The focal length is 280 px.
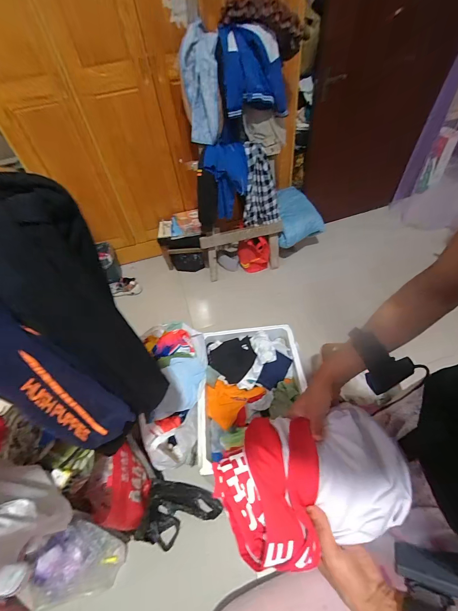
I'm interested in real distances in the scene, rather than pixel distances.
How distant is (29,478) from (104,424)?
0.240m

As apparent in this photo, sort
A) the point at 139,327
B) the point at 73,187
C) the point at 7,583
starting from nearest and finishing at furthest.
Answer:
the point at 7,583
the point at 73,187
the point at 139,327

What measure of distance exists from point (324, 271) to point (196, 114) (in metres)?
1.356

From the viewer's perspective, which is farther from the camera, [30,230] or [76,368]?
[76,368]

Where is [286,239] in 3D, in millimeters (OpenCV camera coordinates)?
(369, -420, 1766)

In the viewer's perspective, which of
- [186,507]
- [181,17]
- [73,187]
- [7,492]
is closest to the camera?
[7,492]

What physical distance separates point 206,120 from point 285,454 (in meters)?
1.463

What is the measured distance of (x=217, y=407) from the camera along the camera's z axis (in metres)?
1.106

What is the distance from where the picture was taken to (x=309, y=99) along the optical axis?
5.409 feet

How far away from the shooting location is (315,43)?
1.484 meters

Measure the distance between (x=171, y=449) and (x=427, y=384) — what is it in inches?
37.17

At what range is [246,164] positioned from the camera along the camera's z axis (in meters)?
1.424

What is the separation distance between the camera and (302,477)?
36.2cm

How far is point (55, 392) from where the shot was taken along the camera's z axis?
48.3 cm

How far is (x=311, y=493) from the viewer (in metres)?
0.356

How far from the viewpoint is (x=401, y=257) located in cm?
213.1

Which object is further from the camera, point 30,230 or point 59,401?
point 59,401

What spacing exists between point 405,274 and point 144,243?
1976 millimetres

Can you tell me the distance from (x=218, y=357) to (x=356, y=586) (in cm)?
95.1

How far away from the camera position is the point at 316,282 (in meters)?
2.095

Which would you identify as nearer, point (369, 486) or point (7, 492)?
point (369, 486)

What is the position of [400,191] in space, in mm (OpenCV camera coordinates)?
(1358, -904, 2179)

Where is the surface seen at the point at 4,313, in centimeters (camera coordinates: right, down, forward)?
(-31.2, 1.2, 38.3)
